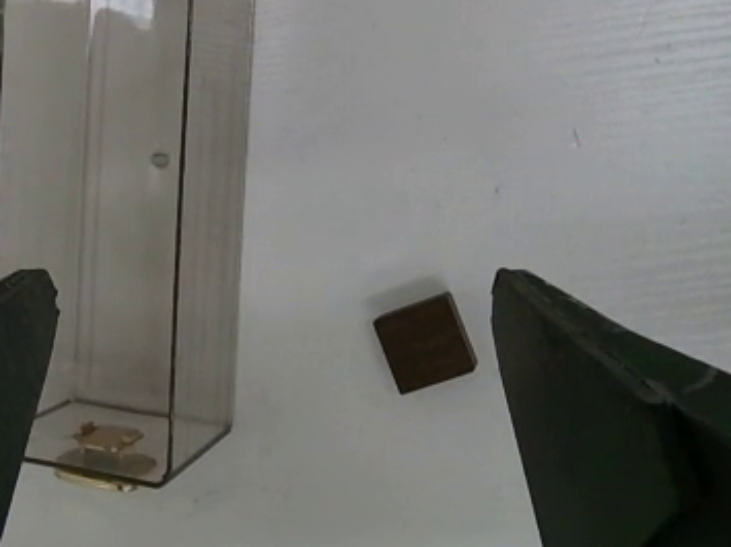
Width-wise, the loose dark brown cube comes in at 3 centimeters.
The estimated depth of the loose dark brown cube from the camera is 30 centimeters.
